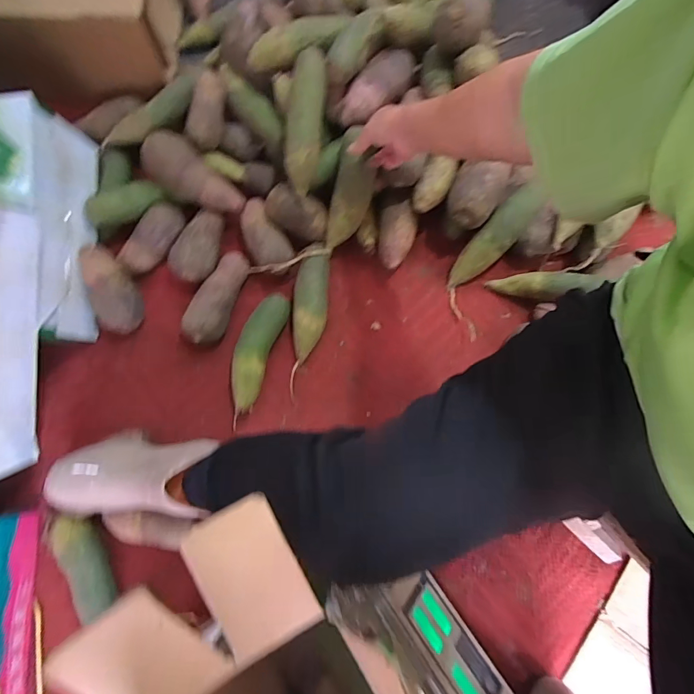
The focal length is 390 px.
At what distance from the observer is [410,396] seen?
682 millimetres

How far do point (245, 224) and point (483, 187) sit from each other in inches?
16.02

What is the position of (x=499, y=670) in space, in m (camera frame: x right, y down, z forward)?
(0.223, 0.472, 0.575)

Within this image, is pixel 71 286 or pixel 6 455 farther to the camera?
pixel 71 286

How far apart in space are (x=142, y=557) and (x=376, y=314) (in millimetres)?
560

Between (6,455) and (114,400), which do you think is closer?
(6,455)

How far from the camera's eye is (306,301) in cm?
65.6

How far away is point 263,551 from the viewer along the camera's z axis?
26.8 cm

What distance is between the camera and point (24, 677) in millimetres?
548

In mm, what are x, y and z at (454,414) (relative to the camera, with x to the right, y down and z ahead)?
(87, 54, 318)

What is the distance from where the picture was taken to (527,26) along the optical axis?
88.3 cm

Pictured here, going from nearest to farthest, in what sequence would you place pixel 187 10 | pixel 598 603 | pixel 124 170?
pixel 598 603, pixel 124 170, pixel 187 10

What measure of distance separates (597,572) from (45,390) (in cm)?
93.1

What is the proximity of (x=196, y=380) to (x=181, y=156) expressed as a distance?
1.248 ft

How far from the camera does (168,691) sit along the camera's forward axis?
9.76 inches

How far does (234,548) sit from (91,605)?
1.469 ft

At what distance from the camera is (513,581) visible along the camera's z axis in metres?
0.606

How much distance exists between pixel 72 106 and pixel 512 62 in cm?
91.0

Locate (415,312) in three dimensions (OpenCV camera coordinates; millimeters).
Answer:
(127, -63, 728)

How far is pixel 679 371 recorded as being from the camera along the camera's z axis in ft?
0.698

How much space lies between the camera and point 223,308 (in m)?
0.665

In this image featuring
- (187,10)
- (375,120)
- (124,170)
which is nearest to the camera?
(375,120)
